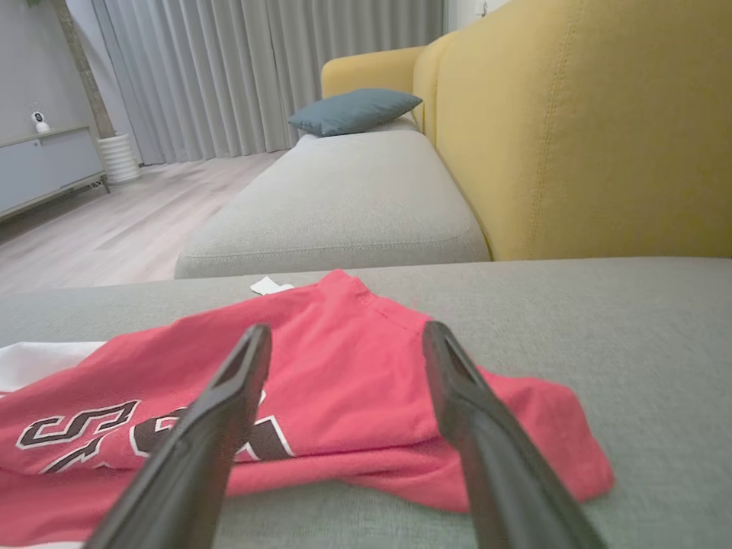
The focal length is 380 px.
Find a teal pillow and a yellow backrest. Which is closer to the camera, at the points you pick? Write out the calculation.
Teal pillow: pixel (349, 113), depth: about 155.8 cm
Yellow backrest: pixel (613, 100), depth: about 41.5 cm
Compare the depths: 41.5 < 155.8
Closer: yellow backrest
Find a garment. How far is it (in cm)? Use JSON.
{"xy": [20, 422], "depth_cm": 23.6}
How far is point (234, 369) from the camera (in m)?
0.092
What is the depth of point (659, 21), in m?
0.373
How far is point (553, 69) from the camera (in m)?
0.431
